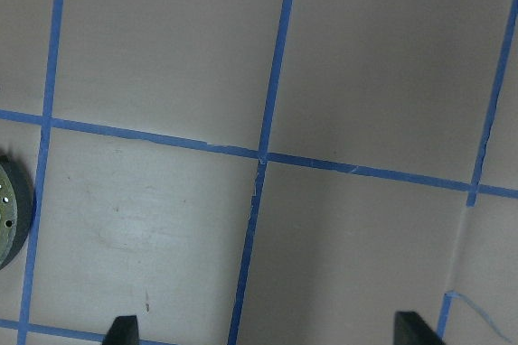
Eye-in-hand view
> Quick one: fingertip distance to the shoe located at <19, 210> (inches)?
Approx. 14.6 inches
